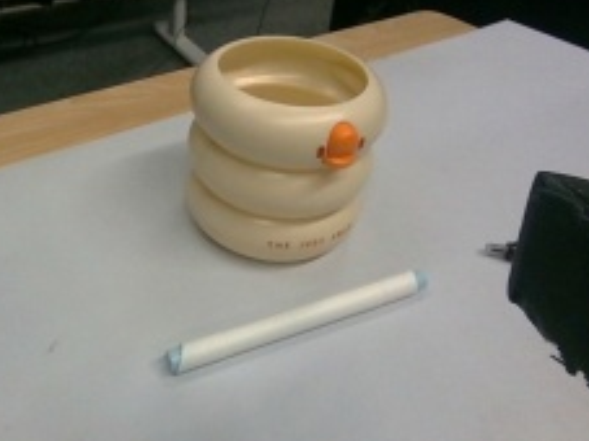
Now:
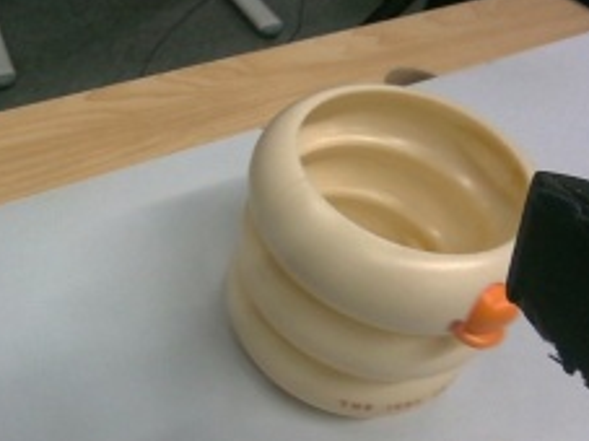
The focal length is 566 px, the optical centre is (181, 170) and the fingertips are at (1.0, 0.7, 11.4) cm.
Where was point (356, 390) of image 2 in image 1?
[279, 231]
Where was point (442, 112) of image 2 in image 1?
[318, 51]
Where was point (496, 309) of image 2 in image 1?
[343, 136]
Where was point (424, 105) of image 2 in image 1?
[306, 47]
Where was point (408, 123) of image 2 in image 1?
[298, 63]
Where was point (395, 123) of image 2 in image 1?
[289, 64]
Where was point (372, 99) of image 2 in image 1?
[271, 48]
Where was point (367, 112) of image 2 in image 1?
[270, 60]
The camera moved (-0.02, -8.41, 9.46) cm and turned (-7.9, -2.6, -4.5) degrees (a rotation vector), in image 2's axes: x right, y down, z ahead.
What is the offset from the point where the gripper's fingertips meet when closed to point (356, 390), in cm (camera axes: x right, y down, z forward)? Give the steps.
In image 1: (279, 231)
Lens distortion: small
With the camera's turn undone = (279, 231) rotated by (7.9, 2.6, 4.5) degrees = (303, 162)
Parallax in y = 162 - 390 = -228 px
Pixels from centre = 162 - 170 = -8 px
Depth = (focal length * move down - pixels from centre * move ahead) / parallax = (566 * (-8.41) - (-8) * 9.46) / (-228) = (-4760.06 - (-75.68)) / (-228) = -4684.38 / (-228) = 20.5 cm
Right of the camera = (x - centre x) * depth / focal length = (356 - 181) * 20.5 / 566 = 6.3 cm
Down from the camera = (y - centre y) * depth / focal length = (390 - 170) * 20.5 / 566 = 8.0 cm
Offset = (right, down, depth) - fingertips = (6.3, 8.0, 20.5) - (1.0, 0.7, 11.4) = (5.3, 7.3, 9.1) cm
If I closed now, would that point be between the fingertips? no
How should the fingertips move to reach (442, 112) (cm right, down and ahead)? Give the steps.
In image 1: (318, 51)
Lens distortion: small
With the camera's turn undone = (318, 51) rotated by (7.9, 2.6, 4.5) degrees = (364, -23)
Parallax in y = -23 - 112 = -135 px
Pixels from centre = -23 - 170 = -193 px
Depth = (focal length * move down - pixels from centre * move ahead) / parallax = (566 * (-8.41) - (-193) * 9.46) / (-135) = (-4760.06 - (-1825.78)) / (-135) = -2934.28 / (-135) = 21.7 cm
Right of the camera = (x - centre x) * depth / focal length = (442 - 181) * 21.7 / 566 = 10.0 cm
Down from the camera = (y - centre y) * depth / focal length = (112 - 170) * 21.7 / 566 = -2.2 cm
Offset = (right, down, depth) - fingertips = (10.0, -2.2, 21.7) - (1.0, 0.7, 11.4) = (9.0, -2.9, 10.3) cm
If I closed now, would that point be between the fingertips? no
